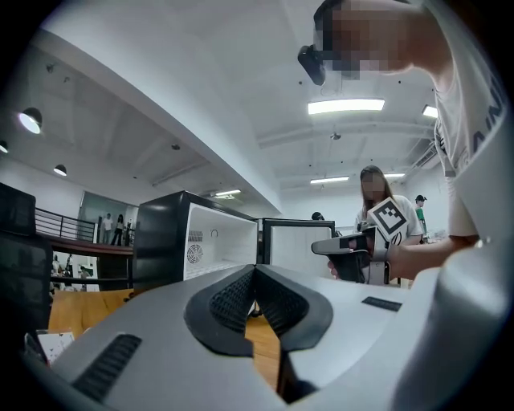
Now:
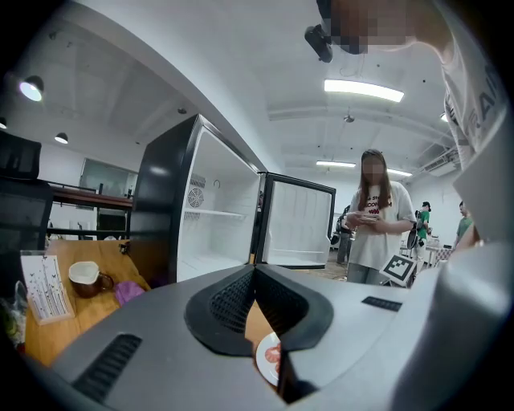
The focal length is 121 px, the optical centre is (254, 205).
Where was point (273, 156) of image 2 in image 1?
[268, 181]
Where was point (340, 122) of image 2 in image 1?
[327, 140]
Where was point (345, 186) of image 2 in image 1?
[342, 199]
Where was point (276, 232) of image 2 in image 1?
hidden
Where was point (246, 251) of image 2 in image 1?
hidden
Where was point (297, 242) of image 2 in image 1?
hidden
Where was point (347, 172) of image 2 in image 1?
[341, 185]
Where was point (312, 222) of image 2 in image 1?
[315, 260]
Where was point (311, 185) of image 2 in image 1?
[309, 224]
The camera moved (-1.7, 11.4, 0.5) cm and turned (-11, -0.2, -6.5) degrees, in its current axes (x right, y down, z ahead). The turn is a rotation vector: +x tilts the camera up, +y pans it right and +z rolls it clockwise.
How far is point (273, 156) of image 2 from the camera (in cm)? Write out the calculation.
Same point in image 1: (268, 181)
Lens distortion: small
Corrected for the turn = (268, 181) rotated by (11, 0.2, 6.5) degrees = (273, 158)
Disparity in y = 158 - 156 = 2 px, too small to triangulate
Estimated depth: about 342.1 cm
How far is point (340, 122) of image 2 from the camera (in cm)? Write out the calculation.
Same point in image 1: (327, 140)
Lens distortion: too large to triangulate
Estimated depth: about 229.5 cm
